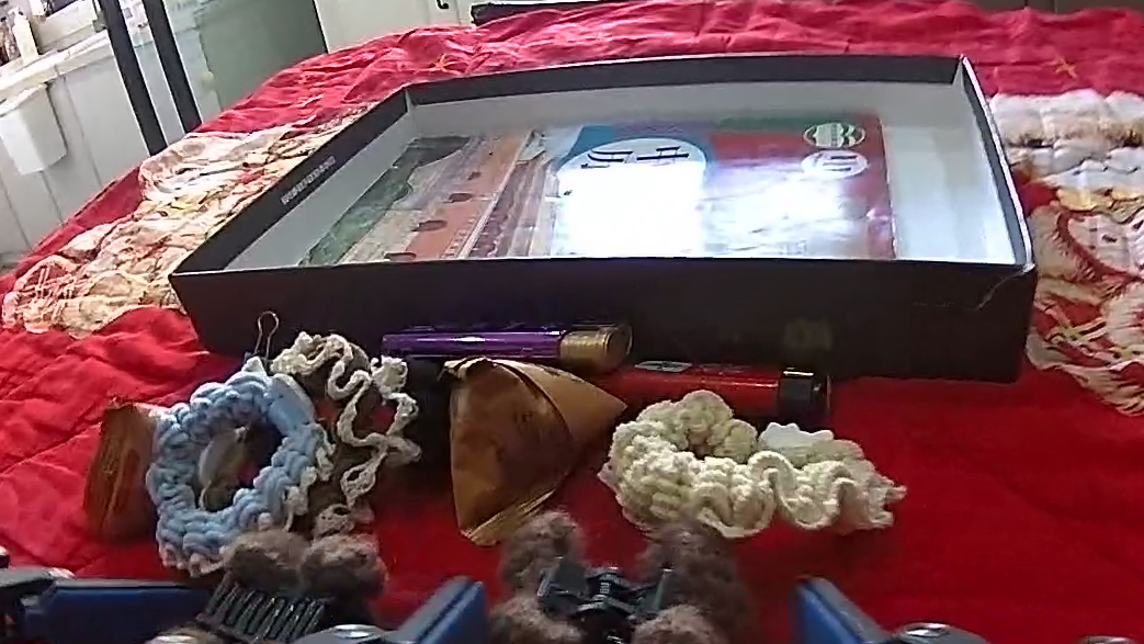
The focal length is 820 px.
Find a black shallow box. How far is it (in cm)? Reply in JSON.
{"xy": [602, 313], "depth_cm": 25.0}
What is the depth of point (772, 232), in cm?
31.1
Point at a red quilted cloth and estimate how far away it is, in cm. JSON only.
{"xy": [1140, 560], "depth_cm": 17.1}
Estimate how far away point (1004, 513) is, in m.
0.192
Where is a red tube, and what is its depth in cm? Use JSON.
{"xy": [736, 387], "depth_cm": 22.8}
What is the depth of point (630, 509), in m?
0.189
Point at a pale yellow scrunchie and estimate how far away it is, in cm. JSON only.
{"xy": [736, 476], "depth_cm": 17.6}
